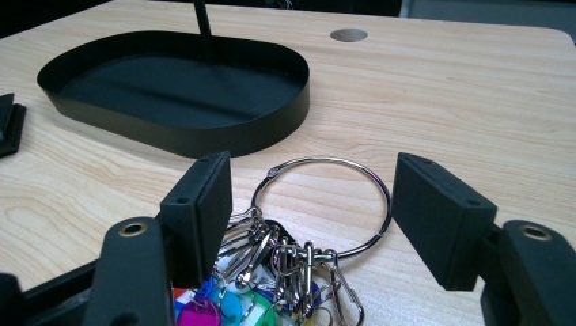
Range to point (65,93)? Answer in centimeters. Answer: 33cm.
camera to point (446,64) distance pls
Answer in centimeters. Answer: 32cm.
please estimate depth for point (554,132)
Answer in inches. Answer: 9in.
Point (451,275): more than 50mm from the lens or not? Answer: Yep.
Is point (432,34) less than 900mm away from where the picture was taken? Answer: Yep.
